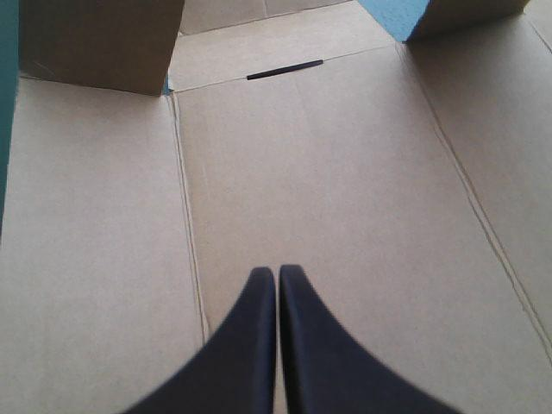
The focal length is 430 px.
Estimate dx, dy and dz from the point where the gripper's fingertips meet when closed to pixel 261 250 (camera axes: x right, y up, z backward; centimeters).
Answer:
(-0.9, -1.2, -16.3)

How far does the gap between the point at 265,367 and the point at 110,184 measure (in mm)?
260

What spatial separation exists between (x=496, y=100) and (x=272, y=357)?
0.364 meters

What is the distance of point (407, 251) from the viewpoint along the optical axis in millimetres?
285

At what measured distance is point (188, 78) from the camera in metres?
0.385

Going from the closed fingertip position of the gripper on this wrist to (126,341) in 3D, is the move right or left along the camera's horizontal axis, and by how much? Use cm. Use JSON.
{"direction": "left", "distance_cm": 8.5}

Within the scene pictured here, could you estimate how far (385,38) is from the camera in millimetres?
425

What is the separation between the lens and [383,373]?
0.068 meters

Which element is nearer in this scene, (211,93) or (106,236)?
(106,236)

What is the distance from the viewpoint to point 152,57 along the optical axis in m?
0.315

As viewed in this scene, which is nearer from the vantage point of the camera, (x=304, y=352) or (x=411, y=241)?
(x=304, y=352)

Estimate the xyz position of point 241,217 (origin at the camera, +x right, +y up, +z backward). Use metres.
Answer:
(-0.022, -0.022, -0.298)

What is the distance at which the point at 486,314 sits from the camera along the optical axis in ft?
0.857

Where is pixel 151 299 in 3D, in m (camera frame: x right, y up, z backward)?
(-0.074, -0.069, -0.261)

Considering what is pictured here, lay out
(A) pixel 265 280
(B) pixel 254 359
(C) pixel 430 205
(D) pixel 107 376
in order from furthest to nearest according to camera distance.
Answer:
(C) pixel 430 205 > (D) pixel 107 376 > (A) pixel 265 280 > (B) pixel 254 359

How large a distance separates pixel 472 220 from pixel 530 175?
0.068 meters

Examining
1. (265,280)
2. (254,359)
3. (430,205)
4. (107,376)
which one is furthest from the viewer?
(430,205)

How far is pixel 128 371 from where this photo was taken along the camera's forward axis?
0.237 metres

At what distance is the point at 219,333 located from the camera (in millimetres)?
83

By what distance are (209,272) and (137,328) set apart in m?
0.052

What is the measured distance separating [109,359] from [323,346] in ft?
0.667

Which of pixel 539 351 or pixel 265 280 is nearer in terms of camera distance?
pixel 265 280

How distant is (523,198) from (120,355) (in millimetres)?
290

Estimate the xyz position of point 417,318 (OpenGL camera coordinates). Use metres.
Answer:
(0.087, -0.080, -0.258)

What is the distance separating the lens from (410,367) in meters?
0.242

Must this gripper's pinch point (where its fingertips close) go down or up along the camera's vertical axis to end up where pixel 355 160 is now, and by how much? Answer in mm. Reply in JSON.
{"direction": "up", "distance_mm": 51}

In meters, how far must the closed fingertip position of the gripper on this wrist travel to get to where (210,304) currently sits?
0.152
